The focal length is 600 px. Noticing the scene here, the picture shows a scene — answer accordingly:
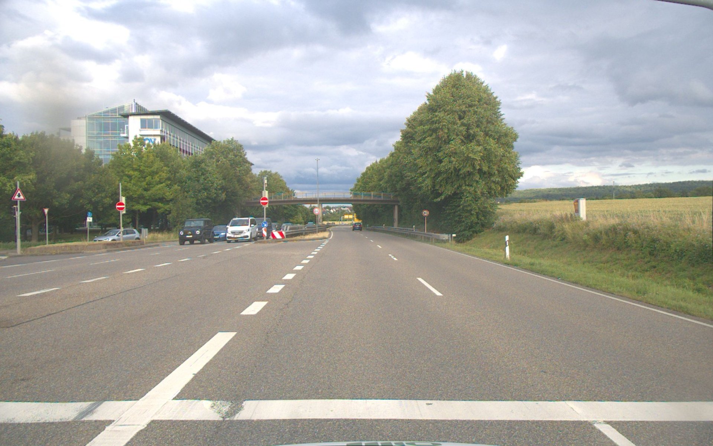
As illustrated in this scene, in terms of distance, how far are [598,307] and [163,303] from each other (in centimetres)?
809

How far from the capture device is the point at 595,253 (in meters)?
24.4

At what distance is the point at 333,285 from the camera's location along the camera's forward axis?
47.3 feet

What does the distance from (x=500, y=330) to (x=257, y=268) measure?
1225 cm

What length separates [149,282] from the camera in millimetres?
15147

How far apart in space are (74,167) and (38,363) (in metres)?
55.1

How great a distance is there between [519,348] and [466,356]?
879mm

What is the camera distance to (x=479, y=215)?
47200mm

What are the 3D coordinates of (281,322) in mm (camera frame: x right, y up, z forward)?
(-1236, -1492, 9146)

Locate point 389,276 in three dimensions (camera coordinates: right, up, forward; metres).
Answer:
(0.78, -1.54, 16.91)

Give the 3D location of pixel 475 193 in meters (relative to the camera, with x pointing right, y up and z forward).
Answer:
(8.71, 1.88, 46.09)

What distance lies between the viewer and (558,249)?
2885 centimetres

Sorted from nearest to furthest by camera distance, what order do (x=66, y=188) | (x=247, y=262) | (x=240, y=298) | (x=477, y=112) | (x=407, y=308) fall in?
(x=407, y=308)
(x=240, y=298)
(x=247, y=262)
(x=477, y=112)
(x=66, y=188)

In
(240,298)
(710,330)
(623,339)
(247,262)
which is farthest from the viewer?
(247,262)

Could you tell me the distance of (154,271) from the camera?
63.7 ft

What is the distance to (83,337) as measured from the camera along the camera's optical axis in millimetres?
7925

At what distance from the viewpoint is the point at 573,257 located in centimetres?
2593

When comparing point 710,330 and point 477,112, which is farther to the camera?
point 477,112

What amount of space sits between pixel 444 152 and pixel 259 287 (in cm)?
3436

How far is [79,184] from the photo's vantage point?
183 feet

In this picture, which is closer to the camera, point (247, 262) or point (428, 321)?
point (428, 321)

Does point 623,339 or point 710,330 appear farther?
point 710,330

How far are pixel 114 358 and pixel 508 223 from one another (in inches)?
1437
